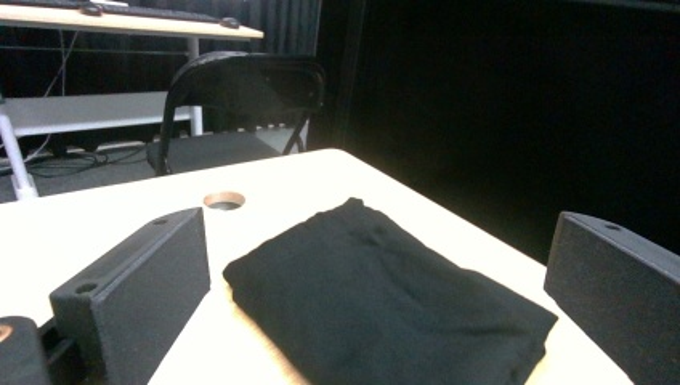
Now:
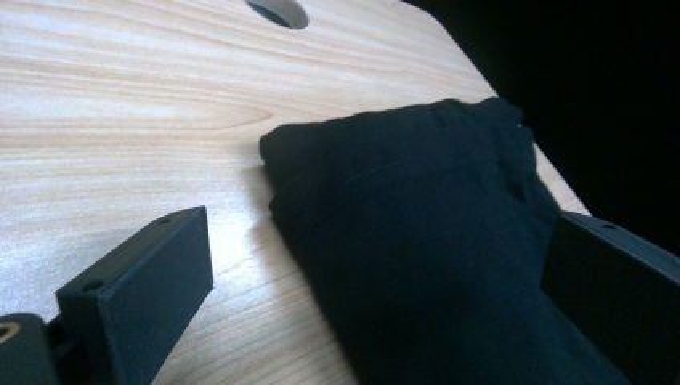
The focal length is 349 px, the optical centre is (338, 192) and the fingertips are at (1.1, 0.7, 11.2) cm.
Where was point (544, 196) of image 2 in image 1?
[393, 237]
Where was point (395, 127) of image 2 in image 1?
[279, 239]
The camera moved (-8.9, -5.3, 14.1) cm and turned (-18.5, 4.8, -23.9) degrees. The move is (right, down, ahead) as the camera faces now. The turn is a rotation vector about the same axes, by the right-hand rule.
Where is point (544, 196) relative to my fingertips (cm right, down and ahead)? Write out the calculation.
Match in image 1: (393, 237)
Lens distortion: small
With the camera's turn undone = (393, 237) rotated by (18.5, -4.8, 23.9) degrees = (365, 139)
Shift in x = 365 - 544 = -179 px
Pixels from centre = 365 - 338 = 27 px
Depth = (focal length · move right - pixels from centre · move ahead) / shift = (349 · (-8.9) - 27 · 14.1) / (-179) = (-3106.1 - 380.7) / (-179) = -3486.8 / (-179) = 19.5 cm
Right of the camera = (x - centre x) · depth / focal length = (544 - 338) · 19.5 / 349 = 11.5 cm
Down from the camera = (y - centre y) · depth / focal length = (196 - 192) · 19.5 / 349 = 0.2 cm
From the fingertips = (right, down, depth) - fingertips = (11.5, 0.2, 19.5) - (1.1, 0.7, 11.2) = (10.4, -0.5, 8.3) cm
Between the fingers? no
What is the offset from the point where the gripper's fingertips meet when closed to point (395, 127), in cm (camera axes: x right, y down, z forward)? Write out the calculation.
Match in image 1: (279, 239)
Lens distortion: small
With the camera's turn undone = (279, 239) rotated by (18.5, -4.8, 23.9) degrees = (257, 93)
Shift in x = 257 - 395 = -138 px
Pixels from centre = 257 - 338 = -81 px
Depth = (focal length · move right - pixels from centre · move ahead) / shift = (349 · (-8.9) - (-81) · 14.1) / (-138) = (-3106.1 - (-1142.1)) / (-138) = -1964 / (-138) = 14.2 cm
Right of the camera = (x - centre x) · depth / focal length = (395 - 338) · 14.2 / 349 = 2.3 cm
Down from the camera = (y - centre y) · depth / focal length = (127 - 192) · 14.2 / 349 = -2.6 cm
From the fingertips = (right, down, depth) - fingertips = (2.3, -2.6, 14.2) - (1.1, 0.7, 11.2) = (1.2, -3.3, 3.0) cm
Between the fingers? no
